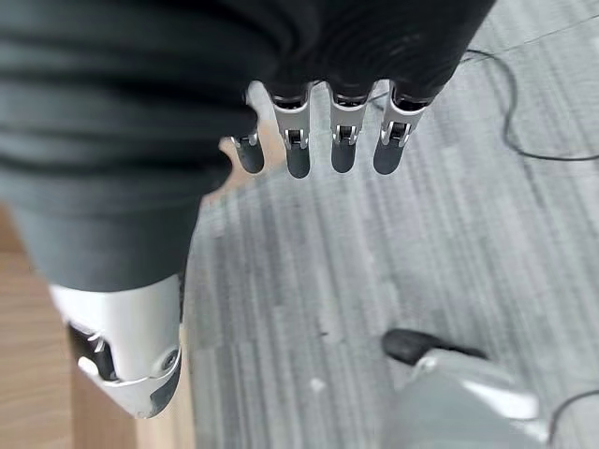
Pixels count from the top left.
### Determine whether pixel [301, 84] or pixel [531, 341] is closer to the camera.
Pixel [301, 84] is nearer.

### Tell me which of pixel [164, 326] and pixel [440, 183] is more distant from the lens.
The farther one is pixel [440, 183].

### Does pixel [153, 363] lie beyond 38mm of the camera? (Y/N)
Y.

### What's the distance between pixel [573, 161] and pixel [422, 49]?
I'd say 677mm.

### What's the range from the camera to pixel [422, 49]?
It's 75mm away.

### how far between pixel [440, 183] and pixel [153, 363]
657mm or so.

### From where this photo was taken, how far away is pixel [573, 161]?
It's 533mm away.

